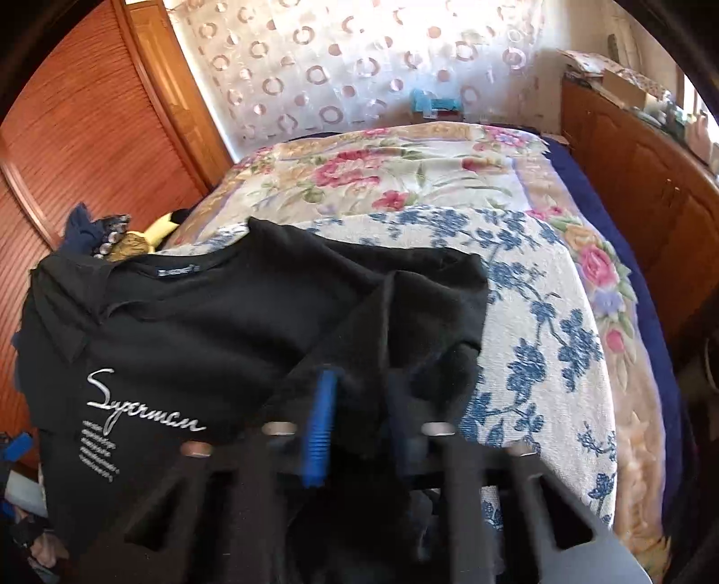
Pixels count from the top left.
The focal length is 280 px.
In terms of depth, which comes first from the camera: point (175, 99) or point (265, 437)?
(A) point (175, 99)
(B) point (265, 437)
(B) point (265, 437)

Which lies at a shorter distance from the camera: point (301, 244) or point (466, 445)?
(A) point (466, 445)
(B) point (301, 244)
(A) point (466, 445)

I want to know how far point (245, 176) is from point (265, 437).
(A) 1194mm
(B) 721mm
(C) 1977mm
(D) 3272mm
(A) 1194mm

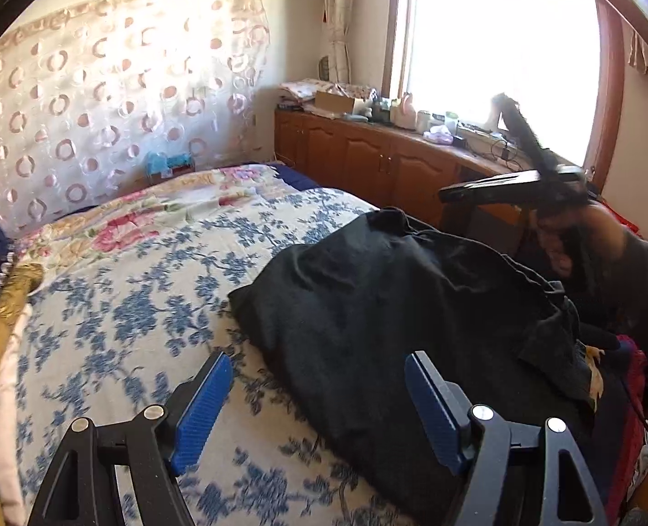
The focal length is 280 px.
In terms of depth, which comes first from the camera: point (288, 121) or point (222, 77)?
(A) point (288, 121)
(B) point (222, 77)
(B) point (222, 77)

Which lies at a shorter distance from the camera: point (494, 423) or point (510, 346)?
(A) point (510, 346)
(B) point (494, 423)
(B) point (494, 423)

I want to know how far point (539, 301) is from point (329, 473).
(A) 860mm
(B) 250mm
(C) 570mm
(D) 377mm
(B) 250mm

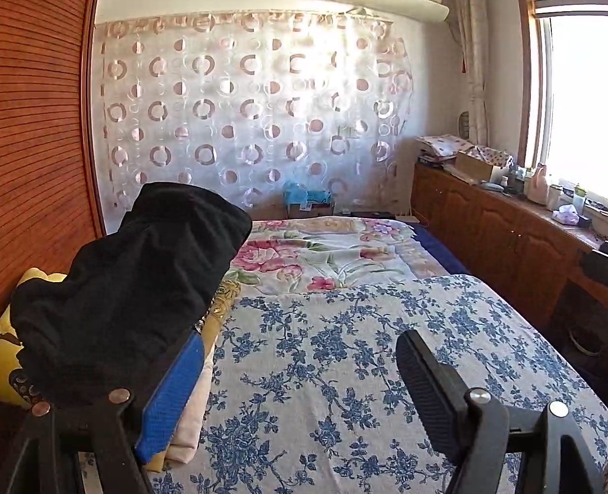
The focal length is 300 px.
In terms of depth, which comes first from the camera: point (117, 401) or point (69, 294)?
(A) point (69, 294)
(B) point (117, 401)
(B) point (117, 401)

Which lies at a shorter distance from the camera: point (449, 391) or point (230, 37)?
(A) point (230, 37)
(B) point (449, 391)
(B) point (449, 391)

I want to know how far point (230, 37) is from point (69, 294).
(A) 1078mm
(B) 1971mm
(B) 1971mm

